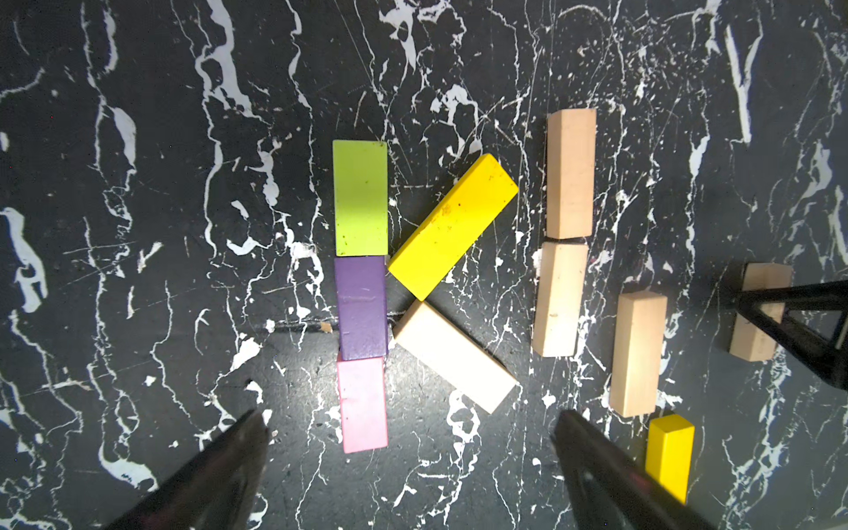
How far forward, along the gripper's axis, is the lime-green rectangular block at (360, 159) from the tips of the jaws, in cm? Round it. 11 cm
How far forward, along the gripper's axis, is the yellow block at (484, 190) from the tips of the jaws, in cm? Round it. 12 cm
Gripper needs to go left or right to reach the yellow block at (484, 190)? right
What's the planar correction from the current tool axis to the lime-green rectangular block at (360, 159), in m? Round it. 0.03 m to the left and 0.06 m up
